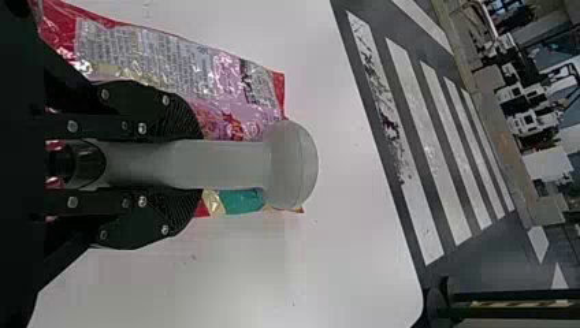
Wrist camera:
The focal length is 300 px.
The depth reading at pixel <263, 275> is 29.5 cm.
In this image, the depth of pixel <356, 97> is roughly 55.5 cm.
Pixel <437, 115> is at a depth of 360.9 cm.
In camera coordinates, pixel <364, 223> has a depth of 44.4 cm.
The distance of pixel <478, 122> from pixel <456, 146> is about 201.4 cm.
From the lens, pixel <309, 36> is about 51.4 cm away.
